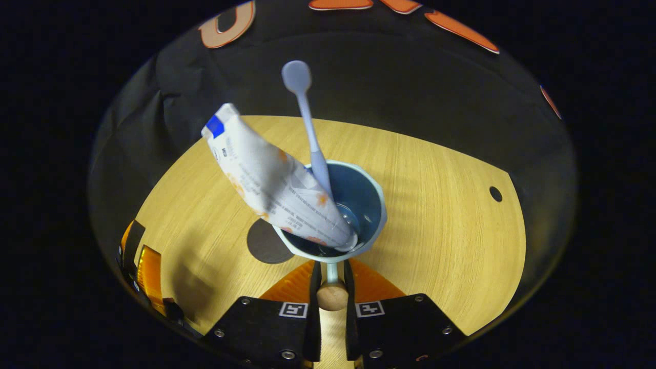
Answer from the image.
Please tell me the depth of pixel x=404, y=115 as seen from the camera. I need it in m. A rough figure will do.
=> 0.33
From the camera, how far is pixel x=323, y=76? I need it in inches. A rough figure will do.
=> 12
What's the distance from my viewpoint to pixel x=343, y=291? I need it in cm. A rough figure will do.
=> 8
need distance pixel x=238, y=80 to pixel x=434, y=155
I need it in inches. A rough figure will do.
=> 23
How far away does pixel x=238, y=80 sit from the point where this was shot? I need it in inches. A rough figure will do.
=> 13
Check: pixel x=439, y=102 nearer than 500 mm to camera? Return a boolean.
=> true
